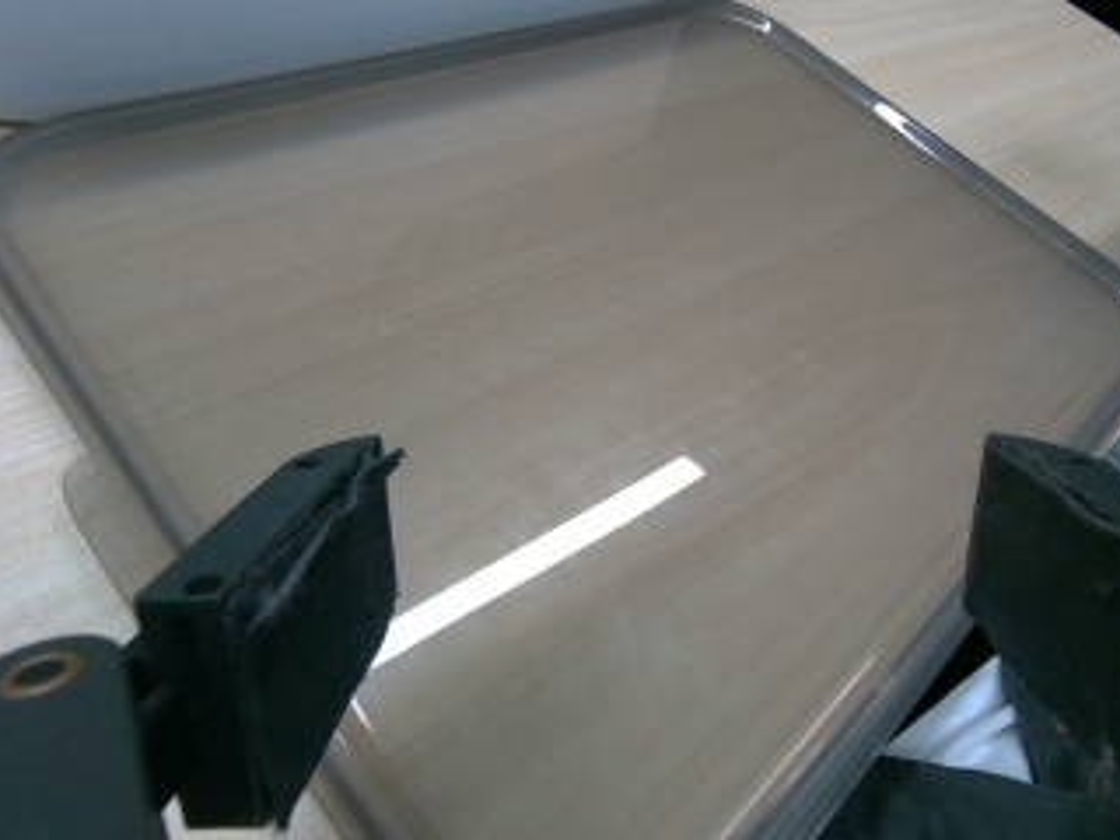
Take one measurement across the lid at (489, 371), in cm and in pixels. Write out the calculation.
Physical span ≈ 25.3 cm
Edge pixels: (133, 109), (919, 689)
Apparent span = √((919 − 133)² + (689 − 109)²) = 977 px
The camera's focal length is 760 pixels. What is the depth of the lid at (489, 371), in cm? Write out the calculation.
Distance = focal length × physical span / apparent span = 760 × 25.3 / 977 = 19.7 cm
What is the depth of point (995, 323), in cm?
26.4
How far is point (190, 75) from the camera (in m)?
0.212
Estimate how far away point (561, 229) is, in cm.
22.9
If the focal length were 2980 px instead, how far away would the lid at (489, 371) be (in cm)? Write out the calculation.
Distance = focal length × physical span / apparent span = 2980 × 25.3 / 977 = 77.2 cm
